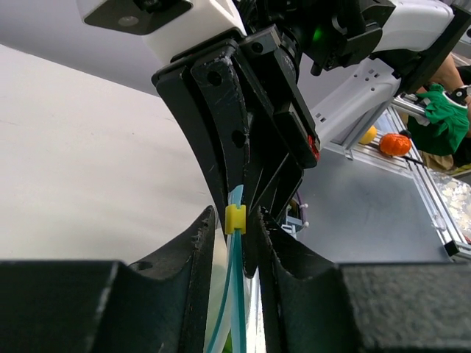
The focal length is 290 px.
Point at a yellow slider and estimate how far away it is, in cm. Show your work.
Location: (235, 218)
Opposite edges: (235, 204), (235, 229)
Apparent span = 229 - 204 = 25 px
True span ~ 1.4 cm
Distance = focal length * true span / apparent span = 290 * 1.4 / 25 = 16.2 cm
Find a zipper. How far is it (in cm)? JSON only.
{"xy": [236, 294], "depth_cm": 13.7}
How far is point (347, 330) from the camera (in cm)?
3.5
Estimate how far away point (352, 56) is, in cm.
26.1
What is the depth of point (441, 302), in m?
0.031
